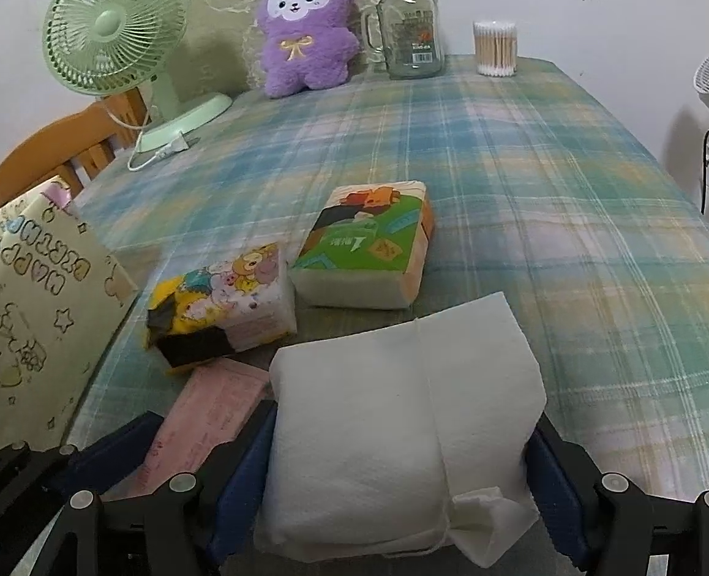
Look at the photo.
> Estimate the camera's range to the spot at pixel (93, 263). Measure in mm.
Approx. 183 mm
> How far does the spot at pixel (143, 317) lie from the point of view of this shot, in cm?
Approx. 20.7 cm
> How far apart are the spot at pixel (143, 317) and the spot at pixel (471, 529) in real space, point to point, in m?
Approx. 0.210 m
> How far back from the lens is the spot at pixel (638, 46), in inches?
Approx. 15.2 in
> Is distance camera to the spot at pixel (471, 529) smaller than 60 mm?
Nope
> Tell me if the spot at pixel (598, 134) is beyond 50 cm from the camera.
Nope
